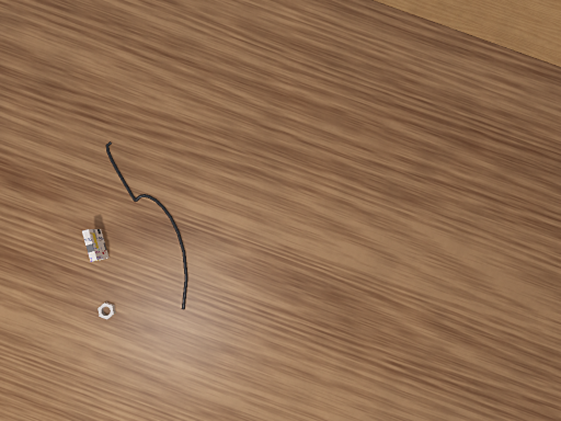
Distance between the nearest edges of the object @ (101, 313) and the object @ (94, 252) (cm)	5.7
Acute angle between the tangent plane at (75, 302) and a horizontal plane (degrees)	0
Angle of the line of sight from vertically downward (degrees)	2
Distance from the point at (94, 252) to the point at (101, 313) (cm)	9.2
